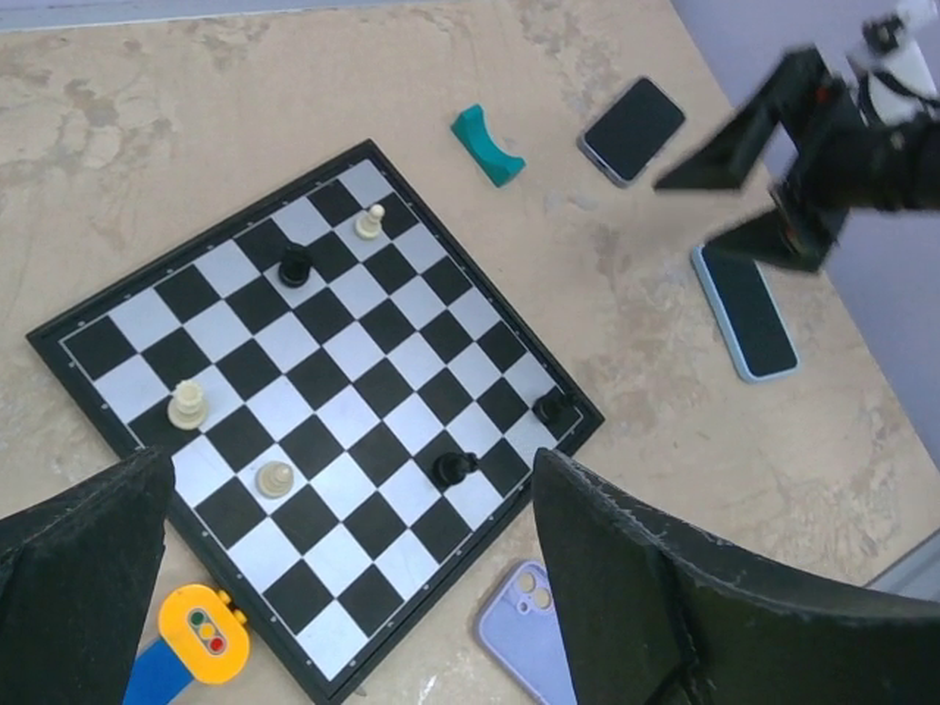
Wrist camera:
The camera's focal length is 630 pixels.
[INFO] 3D distance between the yellow round-topped block at (x=204, y=635) and the phone case at (x=516, y=624): 23.1 cm
[INFO] the black-and-white chessboard at (x=378, y=367) measured width: 31.0 cm
[INFO] object length the yellow round-topped block at (x=204, y=635): 6.2 cm
